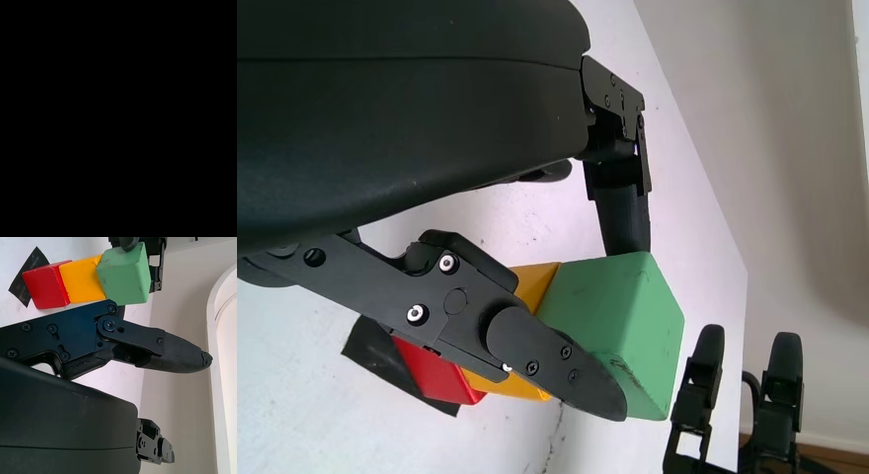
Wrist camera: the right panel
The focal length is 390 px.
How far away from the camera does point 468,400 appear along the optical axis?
200 mm

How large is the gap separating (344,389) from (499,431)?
4.79 inches

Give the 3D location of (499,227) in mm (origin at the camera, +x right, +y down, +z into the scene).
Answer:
(-37, -4, 269)

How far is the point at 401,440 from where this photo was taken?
213 millimetres

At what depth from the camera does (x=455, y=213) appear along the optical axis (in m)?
0.240

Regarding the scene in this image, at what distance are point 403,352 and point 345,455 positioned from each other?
5.3cm

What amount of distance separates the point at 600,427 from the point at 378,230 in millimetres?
295

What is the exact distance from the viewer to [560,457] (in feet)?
1.058

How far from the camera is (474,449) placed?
0.253 m

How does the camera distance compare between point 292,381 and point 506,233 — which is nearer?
point 292,381

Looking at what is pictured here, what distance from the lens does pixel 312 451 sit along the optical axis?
175 mm

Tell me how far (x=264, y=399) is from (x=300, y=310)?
0.039m

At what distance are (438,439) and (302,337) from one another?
0.105 metres

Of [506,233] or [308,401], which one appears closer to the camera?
[308,401]

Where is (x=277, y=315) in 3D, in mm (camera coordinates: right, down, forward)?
(-123, 37, 172)

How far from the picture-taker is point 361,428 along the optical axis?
0.195 metres

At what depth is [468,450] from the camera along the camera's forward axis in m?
0.249

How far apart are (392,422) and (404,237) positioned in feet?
0.334

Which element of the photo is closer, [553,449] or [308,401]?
[308,401]

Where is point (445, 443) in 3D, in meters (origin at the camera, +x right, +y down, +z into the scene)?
(-0.065, 0.129, 0.236)

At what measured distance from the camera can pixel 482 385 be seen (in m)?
0.190
